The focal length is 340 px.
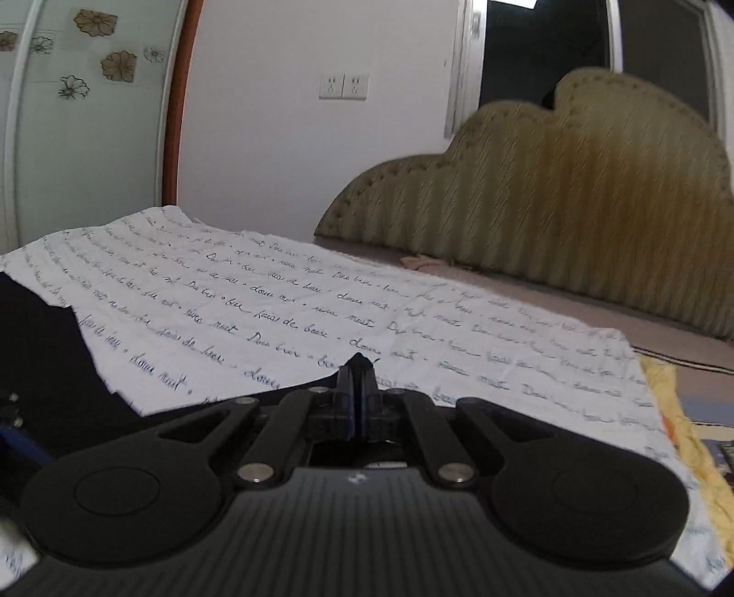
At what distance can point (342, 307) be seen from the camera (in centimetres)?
54.4

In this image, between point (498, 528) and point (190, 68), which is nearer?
point (498, 528)

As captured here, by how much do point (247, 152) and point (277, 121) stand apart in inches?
6.91

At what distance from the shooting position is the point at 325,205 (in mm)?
1175

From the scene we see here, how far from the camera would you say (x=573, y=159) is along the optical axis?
2.703 feet

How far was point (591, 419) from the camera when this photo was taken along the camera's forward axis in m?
0.335

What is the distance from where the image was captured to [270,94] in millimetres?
1107

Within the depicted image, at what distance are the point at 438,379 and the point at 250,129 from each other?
1.179m

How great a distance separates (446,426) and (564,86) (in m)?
1.152

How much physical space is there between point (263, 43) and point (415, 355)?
128.6cm

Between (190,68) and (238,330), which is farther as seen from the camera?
(190,68)

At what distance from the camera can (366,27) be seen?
3.039 feet

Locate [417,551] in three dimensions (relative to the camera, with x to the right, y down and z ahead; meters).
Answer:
(0.009, 0.037, 0.037)

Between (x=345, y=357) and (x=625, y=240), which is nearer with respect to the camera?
(x=345, y=357)

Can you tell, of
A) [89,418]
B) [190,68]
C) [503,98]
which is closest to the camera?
[89,418]

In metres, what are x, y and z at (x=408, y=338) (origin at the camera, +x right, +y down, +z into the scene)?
(0.076, 0.069, 0.481)

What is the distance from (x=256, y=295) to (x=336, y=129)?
30.59 inches

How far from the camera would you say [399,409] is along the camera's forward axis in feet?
0.304

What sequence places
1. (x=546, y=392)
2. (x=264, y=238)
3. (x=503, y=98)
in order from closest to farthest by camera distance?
1. (x=546, y=392)
2. (x=264, y=238)
3. (x=503, y=98)

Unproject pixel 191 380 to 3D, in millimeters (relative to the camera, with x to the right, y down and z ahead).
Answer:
(-178, 98, 334)

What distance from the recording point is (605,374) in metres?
0.435

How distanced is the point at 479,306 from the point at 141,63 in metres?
1.502

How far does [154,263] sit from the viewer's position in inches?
24.15
